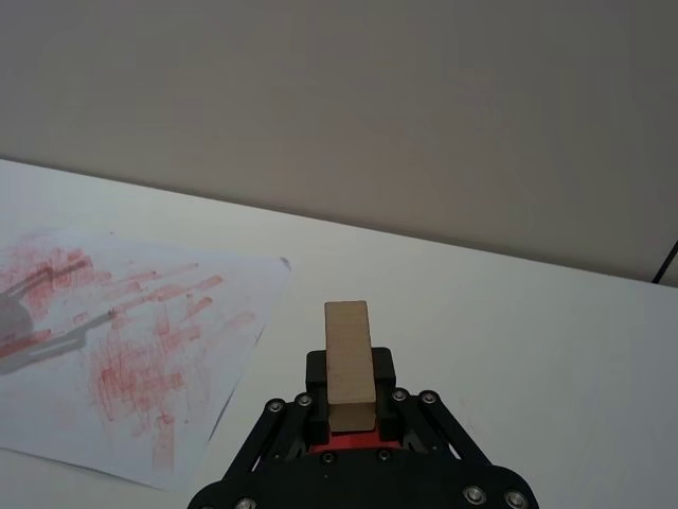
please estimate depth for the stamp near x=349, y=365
6.2 in
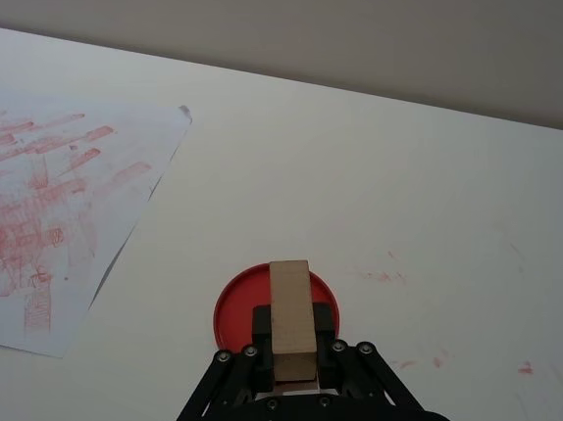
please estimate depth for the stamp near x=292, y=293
6.4 in
